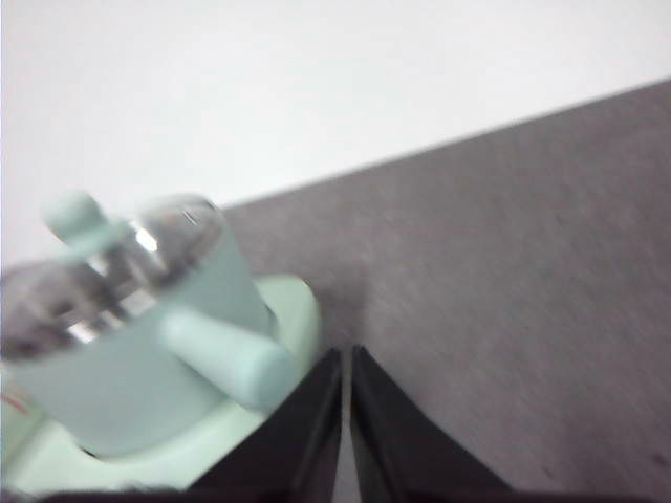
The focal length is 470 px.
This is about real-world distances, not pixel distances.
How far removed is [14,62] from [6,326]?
0.66 metres

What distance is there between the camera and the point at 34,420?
13.01 inches

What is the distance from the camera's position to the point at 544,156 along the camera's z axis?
54.6 cm

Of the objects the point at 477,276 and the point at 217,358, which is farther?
the point at 477,276

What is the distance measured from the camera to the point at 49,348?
0.793 ft

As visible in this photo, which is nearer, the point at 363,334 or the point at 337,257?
the point at 363,334

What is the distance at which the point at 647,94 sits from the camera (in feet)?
1.92

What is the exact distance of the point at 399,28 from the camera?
64.4cm

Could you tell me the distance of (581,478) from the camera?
9.12 inches

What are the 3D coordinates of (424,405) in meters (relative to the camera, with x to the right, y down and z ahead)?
(0.051, 0.100, 0.304)

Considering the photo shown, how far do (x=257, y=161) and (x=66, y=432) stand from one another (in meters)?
0.55

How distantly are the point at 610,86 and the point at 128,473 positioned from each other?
2.234 ft

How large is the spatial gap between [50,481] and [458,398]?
0.25 meters

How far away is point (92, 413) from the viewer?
26.3 cm

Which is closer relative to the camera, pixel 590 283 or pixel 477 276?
pixel 590 283

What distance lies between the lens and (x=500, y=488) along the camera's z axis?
67 millimetres

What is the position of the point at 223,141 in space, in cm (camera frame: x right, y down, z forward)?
(-19.5, -17.6, 76.9)

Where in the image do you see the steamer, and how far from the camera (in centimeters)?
(127, 347), 24.9 centimeters
